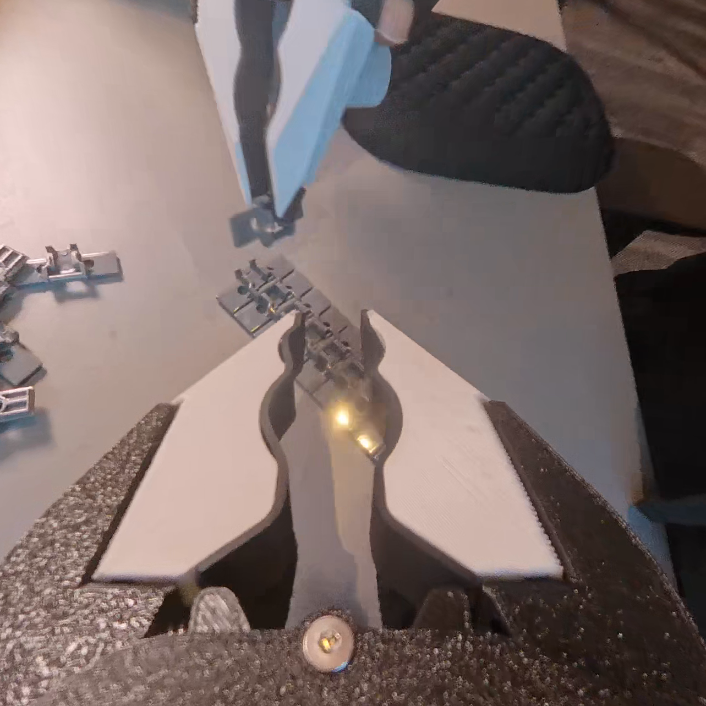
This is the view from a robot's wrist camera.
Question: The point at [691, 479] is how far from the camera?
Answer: 20.2 cm.

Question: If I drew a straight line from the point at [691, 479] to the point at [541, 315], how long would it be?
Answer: 10.0 cm.

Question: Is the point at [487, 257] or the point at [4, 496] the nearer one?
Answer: The point at [4, 496].

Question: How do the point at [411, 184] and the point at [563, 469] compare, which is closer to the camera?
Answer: The point at [563, 469].

